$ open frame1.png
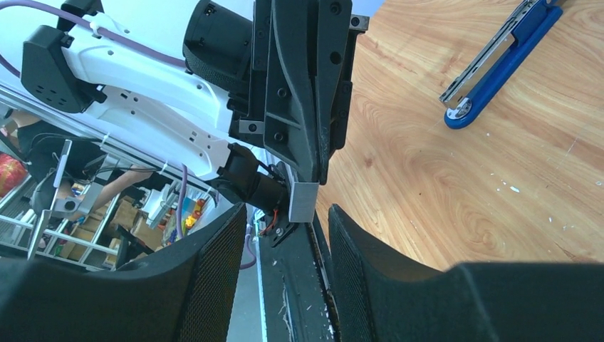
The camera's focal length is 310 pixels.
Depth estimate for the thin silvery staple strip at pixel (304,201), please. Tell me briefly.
It's roughly 15.5 cm from the lens.

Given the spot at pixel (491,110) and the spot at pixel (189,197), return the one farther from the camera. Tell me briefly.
The spot at pixel (189,197), I'd say.

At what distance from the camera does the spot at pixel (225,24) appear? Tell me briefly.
Somewhere near 25.2 cm.

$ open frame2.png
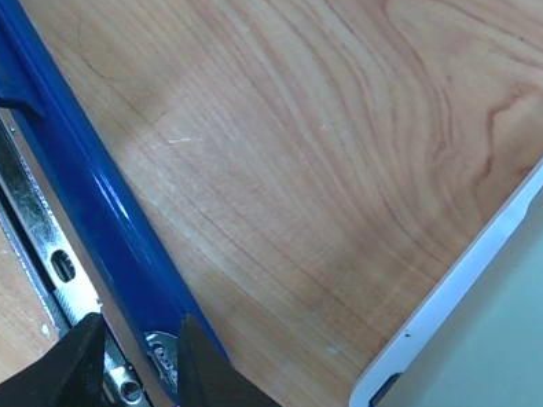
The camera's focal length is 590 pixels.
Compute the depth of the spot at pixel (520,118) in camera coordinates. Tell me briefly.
Depth: 15.8 cm.

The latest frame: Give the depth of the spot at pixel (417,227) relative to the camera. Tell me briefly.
I'd estimate 16.2 cm.

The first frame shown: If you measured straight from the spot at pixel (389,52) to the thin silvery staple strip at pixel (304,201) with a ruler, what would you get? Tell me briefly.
My estimate is 47.0 cm.

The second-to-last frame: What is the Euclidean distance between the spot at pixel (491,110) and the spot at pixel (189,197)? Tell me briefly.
roughly 96.0 cm

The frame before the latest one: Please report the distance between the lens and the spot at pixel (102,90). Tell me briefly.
Approximately 38.0 cm.

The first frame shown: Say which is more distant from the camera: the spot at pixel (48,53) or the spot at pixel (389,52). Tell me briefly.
It's the spot at pixel (389,52).

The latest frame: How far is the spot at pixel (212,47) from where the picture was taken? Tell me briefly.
I'd say 16.8 cm.

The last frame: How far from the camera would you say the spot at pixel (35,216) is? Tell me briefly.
Close to 15.1 cm.

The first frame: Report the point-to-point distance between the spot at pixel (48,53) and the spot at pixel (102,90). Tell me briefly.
~8.4 cm

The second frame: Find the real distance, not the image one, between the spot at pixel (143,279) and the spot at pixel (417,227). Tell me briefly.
Looks like 7.5 cm.

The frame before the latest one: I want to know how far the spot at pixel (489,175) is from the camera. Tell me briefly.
Depth: 29.3 cm.

